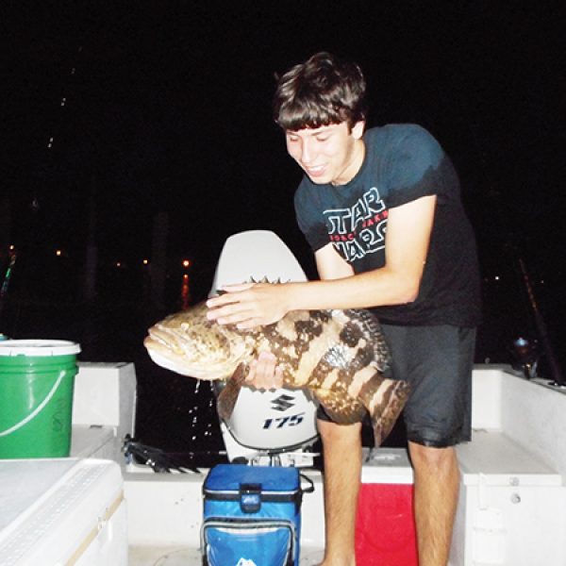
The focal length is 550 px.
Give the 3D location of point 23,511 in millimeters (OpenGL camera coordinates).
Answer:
(-803, -707, -1688)

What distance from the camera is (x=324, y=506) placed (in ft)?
11.0

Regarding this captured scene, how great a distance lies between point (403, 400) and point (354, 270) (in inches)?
35.0

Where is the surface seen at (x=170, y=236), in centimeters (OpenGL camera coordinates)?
(-1515, 628, -7338)

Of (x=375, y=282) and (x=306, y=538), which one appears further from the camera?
(x=306, y=538)

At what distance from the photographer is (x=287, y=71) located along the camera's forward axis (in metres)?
3.10

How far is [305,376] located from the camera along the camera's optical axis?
9.50 feet

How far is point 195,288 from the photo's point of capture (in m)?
65.9

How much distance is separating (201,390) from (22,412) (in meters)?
14.0

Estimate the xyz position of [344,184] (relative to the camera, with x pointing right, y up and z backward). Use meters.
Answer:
(0.35, 0.56, -3.10)

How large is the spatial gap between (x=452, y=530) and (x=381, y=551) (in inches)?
23.7

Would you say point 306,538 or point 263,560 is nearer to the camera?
point 263,560

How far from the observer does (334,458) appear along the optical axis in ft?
10.7

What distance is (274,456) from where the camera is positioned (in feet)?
12.8

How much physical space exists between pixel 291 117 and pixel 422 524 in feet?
7.49

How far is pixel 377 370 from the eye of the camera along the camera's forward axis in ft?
9.82

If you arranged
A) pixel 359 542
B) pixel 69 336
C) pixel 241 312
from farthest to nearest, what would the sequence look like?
pixel 69 336 → pixel 359 542 → pixel 241 312

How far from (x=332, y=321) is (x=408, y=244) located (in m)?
0.64

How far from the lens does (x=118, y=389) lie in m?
4.20

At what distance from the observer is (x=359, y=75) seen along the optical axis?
9.90 feet

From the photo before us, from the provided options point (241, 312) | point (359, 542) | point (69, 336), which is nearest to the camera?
point (241, 312)

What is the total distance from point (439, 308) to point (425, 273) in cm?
21

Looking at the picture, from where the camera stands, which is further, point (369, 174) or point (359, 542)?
point (359, 542)
